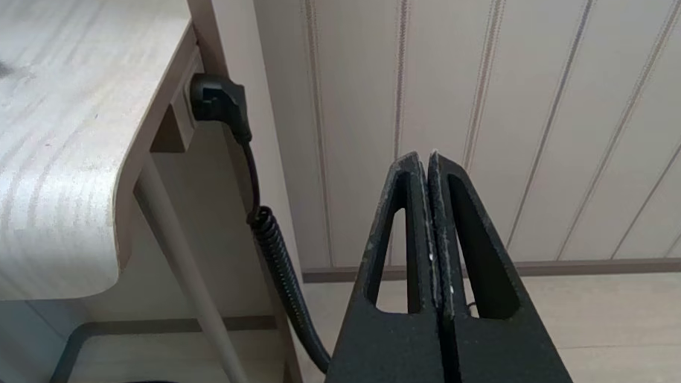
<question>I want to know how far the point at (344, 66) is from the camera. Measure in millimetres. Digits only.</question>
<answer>750</answer>
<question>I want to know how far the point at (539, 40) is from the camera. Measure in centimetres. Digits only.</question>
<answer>70.2</answer>
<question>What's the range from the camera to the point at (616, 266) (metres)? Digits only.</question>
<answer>1.178</answer>
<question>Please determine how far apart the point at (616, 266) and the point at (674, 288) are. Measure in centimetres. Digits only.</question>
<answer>15.6</answer>
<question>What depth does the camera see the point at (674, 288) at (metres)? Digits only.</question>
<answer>1.150</answer>
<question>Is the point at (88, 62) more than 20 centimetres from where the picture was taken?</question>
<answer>Yes.</answer>
